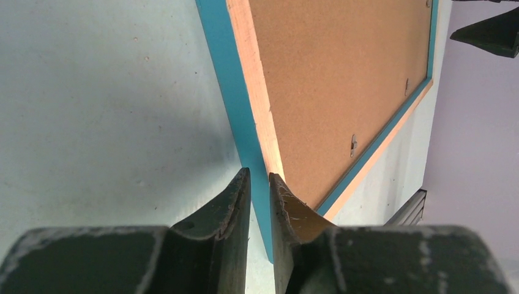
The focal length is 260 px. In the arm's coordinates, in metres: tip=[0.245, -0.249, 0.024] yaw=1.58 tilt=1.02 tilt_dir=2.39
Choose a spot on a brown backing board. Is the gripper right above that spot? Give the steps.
Brown backing board: pixel (344, 48)
Going straight down, the gripper lands at: (235, 172)
Offset right in the picture ~ 0.122 m
Offset up in the picture ~ 0.085 m
Picture right, in the arm's axes = (cos(yaw), sin(yaw)) = (cos(1.58), sin(1.58)) = (-0.009, 1.000)
Picture up, in the arm's axes = (-sin(yaw), cos(yaw)) = (-1.000, -0.009)
Move = offset right * picture right + offset up * picture up = 0.122 * (-0.009, 1.000) + 0.085 * (-1.000, -0.009) = (-0.086, 0.121) m
Target = tip + move = (0.245, -0.249) + (-0.086, 0.121) = (0.159, -0.128) m
Length of the move = sqrt((-0.086)**2 + 0.121**2) = 0.148 m
Lined up (within 0.02 m)? 0.148 >= 0.02, so no
